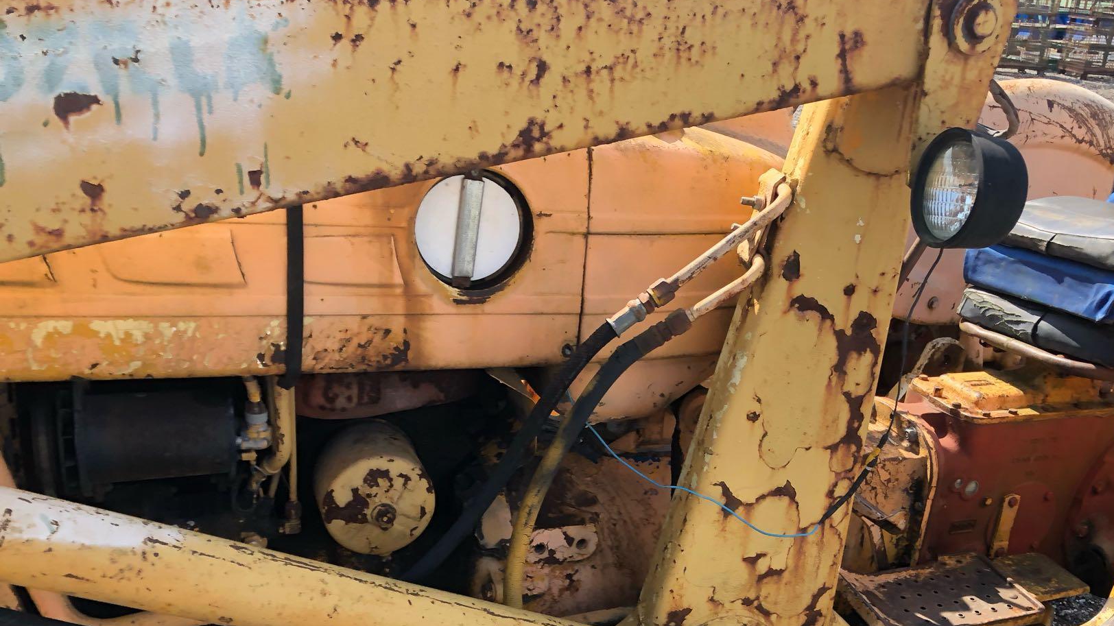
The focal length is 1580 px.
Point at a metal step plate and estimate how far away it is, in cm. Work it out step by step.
Position in the image: (940, 600)
Edge pixels: (841, 597), (1047, 605)
Size in pixels = sqrt((1047 - 841)**2 + (605 - 597)**2) = 206 px
Actual size ~ 33.3 cm
Depth = focal length * actual size / size in pixels = 1580 * 33.3 / 206 = 255.4 cm
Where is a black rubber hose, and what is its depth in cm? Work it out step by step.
Position in the image: (510, 454)
Edge pixels: (420, 578), (606, 320)
Size in pixels = sqrt((606 - 420)**2 + (578 - 320)**2) = 318 px
Actual size ~ 42.1 cm
Depth = focal length * actual size / size in pixels = 1580 * 42.1 / 318 = 209.2 cm
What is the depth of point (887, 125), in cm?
200.1
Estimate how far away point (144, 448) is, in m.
1.960
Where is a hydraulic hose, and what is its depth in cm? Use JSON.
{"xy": [551, 467], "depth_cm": 208.2}
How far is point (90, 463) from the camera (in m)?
1.934
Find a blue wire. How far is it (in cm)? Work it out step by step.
Position in the image: (689, 490)
Edge pixels: (587, 427), (809, 534)
Size in pixels = sqrt((809 - 587)**2 + (534 - 427)**2) = 246 px
Actual size ~ 34.3 cm
Depth = focal length * actual size / size in pixels = 1580 * 34.3 / 246 = 220.3 cm
